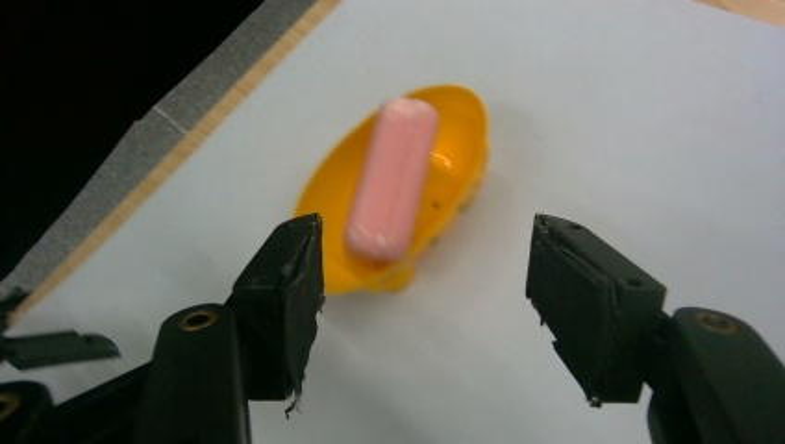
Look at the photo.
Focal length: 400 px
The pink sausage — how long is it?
roughly 8.1 centimetres
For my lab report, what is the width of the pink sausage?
roughly 3.1 centimetres
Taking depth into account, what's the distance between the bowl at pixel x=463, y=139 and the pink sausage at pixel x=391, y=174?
roughly 5.8 centimetres
